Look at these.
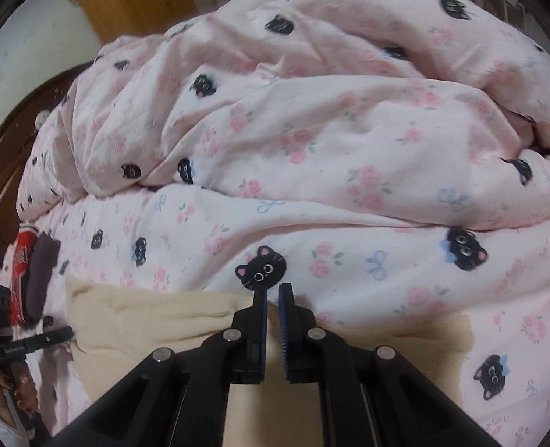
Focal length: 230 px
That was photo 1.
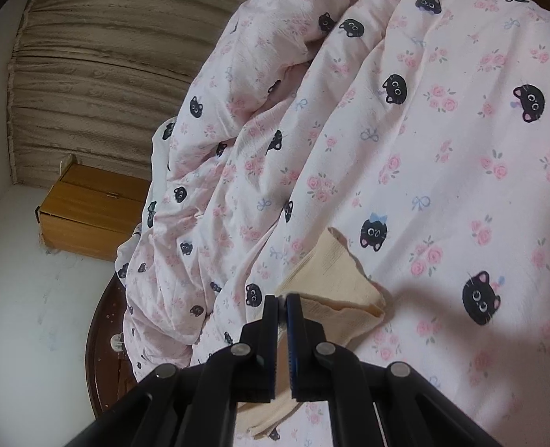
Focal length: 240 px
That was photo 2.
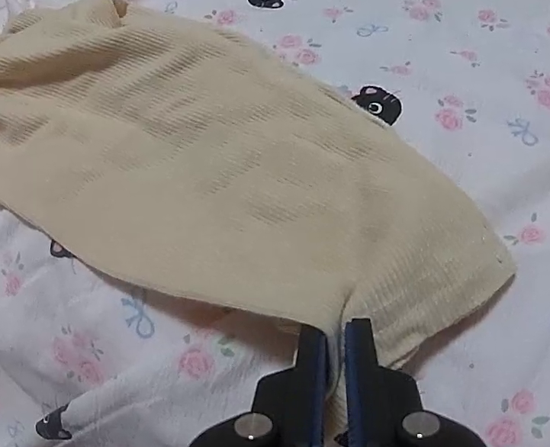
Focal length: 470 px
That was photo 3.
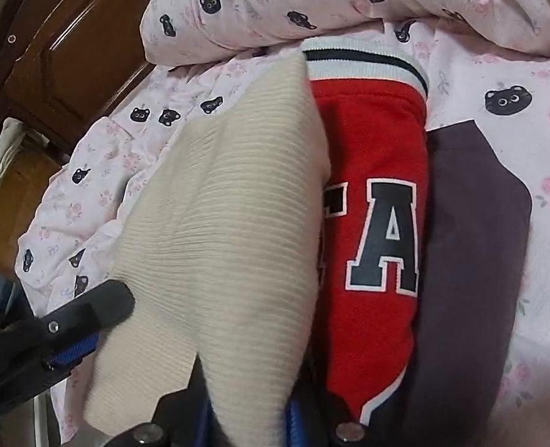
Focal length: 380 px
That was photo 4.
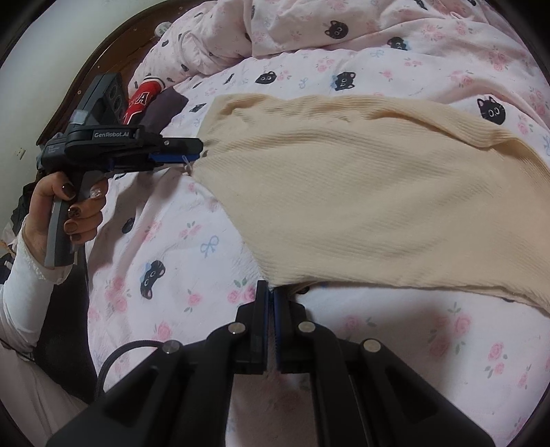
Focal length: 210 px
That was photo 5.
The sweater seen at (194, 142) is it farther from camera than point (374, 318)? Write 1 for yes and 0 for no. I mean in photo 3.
1

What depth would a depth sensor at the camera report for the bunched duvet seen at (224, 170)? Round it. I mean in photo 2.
~32 cm.

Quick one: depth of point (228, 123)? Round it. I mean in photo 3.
~20 cm.

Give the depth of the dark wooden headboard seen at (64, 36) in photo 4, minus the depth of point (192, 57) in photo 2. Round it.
-55 cm.

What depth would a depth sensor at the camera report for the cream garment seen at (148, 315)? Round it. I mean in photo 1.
~16 cm.

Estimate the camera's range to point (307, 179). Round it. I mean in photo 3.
~18 cm.

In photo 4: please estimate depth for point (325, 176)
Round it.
~11 cm.

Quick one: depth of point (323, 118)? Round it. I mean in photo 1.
~14 cm.

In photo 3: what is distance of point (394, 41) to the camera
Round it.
~24 cm.

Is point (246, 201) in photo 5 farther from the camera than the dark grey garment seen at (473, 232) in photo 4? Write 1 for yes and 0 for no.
1

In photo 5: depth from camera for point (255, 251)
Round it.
~12 cm.

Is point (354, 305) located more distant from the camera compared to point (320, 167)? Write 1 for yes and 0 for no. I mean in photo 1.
0

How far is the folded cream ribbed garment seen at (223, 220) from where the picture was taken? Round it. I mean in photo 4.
~10 cm.

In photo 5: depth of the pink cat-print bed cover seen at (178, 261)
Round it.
~15 cm.

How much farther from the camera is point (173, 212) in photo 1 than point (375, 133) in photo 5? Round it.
8 cm.

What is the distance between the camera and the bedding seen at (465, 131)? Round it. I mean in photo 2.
~13 cm.

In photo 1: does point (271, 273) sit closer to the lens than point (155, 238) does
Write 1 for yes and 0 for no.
1

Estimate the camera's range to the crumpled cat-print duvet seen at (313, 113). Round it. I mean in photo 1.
~13 cm.

